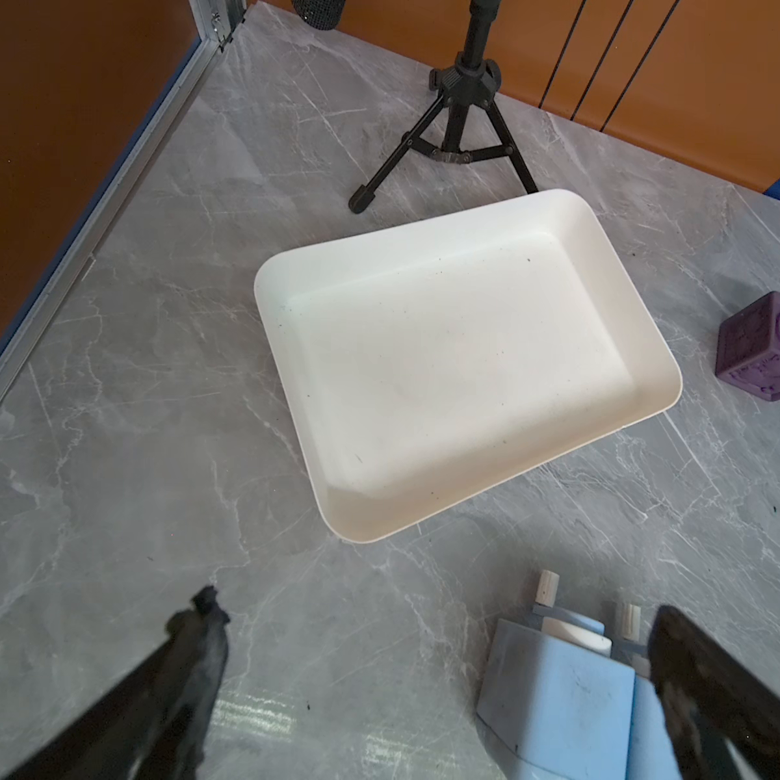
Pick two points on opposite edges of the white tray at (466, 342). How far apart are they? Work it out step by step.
True size ~ 18.8 cm
Edge pixels: (402, 225), (515, 475)
Size in the image = sqrt((515 - 402)**2 + (475 - 225)**2) = 274 px
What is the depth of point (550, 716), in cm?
19.9
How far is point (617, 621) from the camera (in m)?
0.292
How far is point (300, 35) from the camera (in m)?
0.415
